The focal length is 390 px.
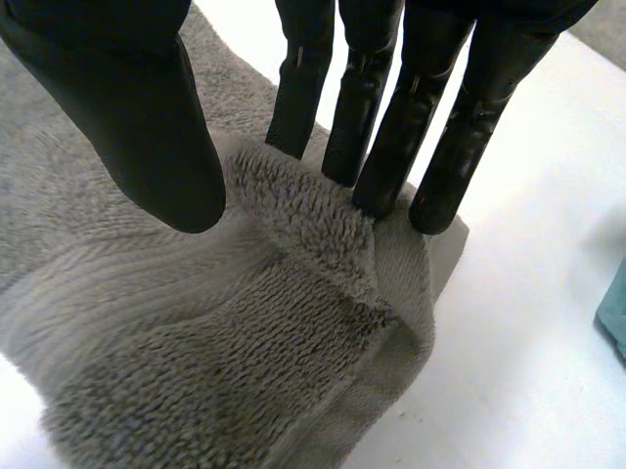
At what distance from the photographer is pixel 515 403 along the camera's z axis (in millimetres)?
169

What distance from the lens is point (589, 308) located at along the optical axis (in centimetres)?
21.4

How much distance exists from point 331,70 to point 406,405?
0.23m

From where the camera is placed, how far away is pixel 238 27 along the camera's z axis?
275 millimetres

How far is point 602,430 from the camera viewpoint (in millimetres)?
173

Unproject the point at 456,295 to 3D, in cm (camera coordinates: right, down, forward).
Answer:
(7.4, 3.2, 19.4)

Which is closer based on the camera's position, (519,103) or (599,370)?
(599,370)

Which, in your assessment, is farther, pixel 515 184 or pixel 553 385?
pixel 515 184

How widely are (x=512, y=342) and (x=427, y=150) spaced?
0.434 feet

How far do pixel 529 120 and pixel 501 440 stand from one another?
26.6 centimetres

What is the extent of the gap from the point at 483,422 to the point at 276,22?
29.2cm

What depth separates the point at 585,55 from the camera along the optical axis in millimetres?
473

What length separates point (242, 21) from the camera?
0.28 meters

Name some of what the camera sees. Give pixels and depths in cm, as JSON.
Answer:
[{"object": "teal cloth", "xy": [615, 308], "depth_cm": 20.8}]

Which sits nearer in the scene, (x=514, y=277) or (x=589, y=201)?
(x=514, y=277)

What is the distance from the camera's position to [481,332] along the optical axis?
185 millimetres

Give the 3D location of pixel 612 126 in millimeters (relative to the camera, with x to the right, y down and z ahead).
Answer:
(293, -102, 369)

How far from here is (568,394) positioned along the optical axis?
0.18 m
